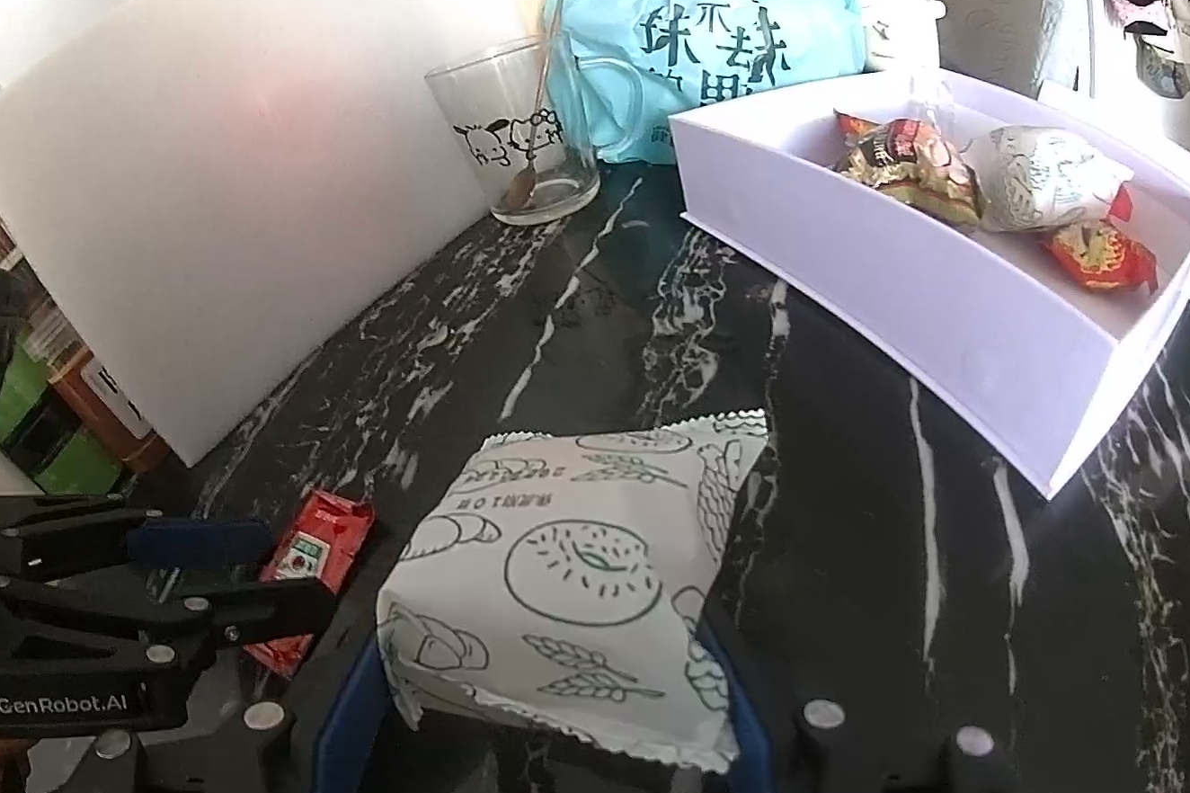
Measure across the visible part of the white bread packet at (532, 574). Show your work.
True span: about 5.9 cm
Edge pixels: (397, 562), (711, 590)
Span in the image = sqrt((711 - 397)^2 + (590 - 562)^2) = 315 px
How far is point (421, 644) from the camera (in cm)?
9.8
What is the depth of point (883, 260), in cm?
14.8
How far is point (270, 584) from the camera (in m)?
0.148
